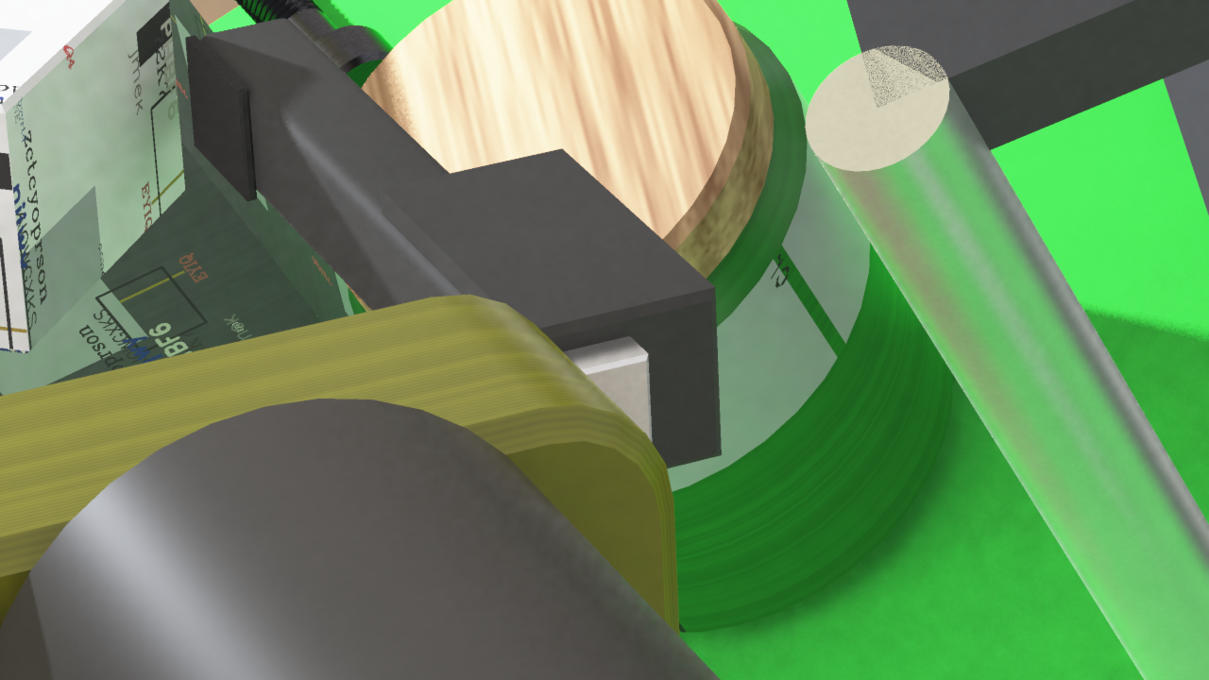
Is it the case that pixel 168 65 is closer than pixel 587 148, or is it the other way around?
pixel 168 65

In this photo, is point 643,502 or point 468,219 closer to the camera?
point 643,502

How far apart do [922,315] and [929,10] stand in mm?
39

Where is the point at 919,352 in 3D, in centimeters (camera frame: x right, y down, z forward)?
(5.7, 0.2, 96.7)

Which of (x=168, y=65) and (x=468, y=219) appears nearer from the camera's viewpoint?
(x=468, y=219)

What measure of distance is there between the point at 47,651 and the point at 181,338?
1.592 ft

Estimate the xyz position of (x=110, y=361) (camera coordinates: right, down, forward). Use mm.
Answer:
(-92, 4, 995)

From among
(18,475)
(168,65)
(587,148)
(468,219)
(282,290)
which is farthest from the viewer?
(282,290)

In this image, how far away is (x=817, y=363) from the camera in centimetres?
93.5

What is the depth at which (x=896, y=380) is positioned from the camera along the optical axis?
3.143ft

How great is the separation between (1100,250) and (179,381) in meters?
0.463

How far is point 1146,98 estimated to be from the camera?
3.314 ft

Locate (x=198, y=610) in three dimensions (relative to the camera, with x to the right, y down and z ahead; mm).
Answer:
(-38, 25, 497)

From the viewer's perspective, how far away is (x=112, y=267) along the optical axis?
38.45 inches

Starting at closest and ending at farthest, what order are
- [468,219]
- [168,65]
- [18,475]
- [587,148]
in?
[18,475]
[468,219]
[168,65]
[587,148]

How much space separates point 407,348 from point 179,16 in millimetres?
451

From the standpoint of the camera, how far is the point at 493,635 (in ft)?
1.577

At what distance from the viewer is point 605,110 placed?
0.923m

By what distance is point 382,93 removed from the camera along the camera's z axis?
94.6cm

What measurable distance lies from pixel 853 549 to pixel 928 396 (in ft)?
0.103

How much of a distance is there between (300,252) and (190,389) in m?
0.460

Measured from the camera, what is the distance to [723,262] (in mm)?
914

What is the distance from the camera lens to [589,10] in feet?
3.076
